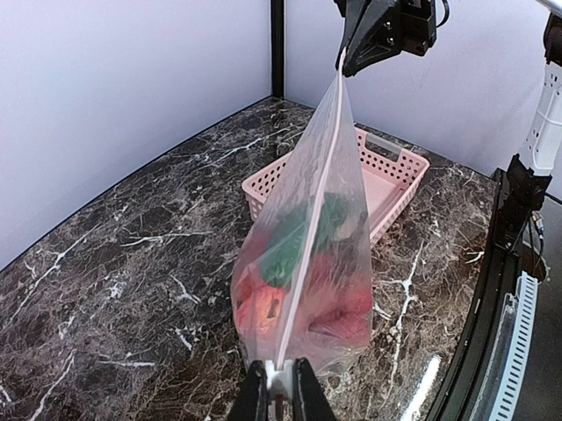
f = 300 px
> Depth to pixel column 276, row 128, please. Answer in millimeters. Return JSON.
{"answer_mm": 759}
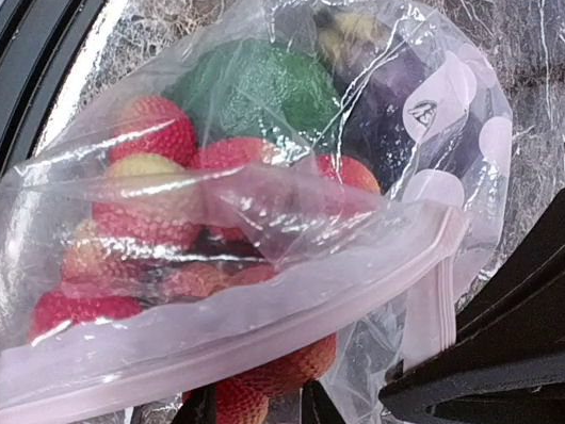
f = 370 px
> Depth to pixel column 505, row 226, please. Answer in millimeters. Return JSON.
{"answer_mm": 305}
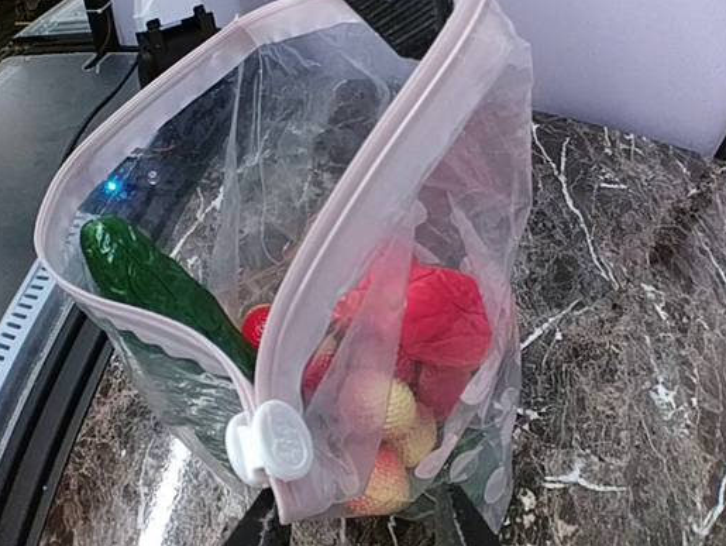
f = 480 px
> Depth to pixel column 165, row 107, please. Answer in millimeters. Return JSON.
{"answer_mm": 169}
